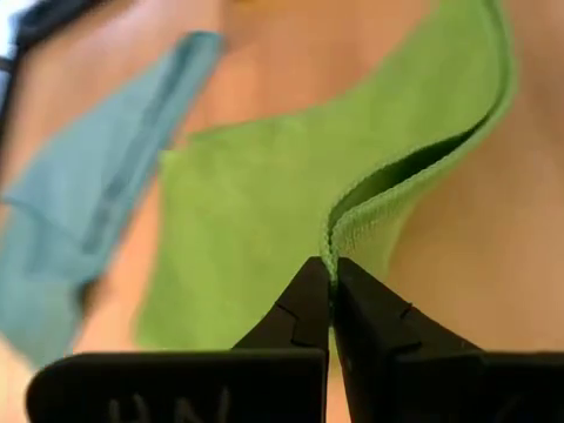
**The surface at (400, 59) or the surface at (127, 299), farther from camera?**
The surface at (127, 299)

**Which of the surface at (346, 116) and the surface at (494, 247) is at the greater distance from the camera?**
The surface at (346, 116)

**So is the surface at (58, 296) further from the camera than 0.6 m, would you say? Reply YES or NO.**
NO

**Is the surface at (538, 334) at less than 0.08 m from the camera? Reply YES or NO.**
NO

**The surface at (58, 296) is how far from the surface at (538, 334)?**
0.396 m

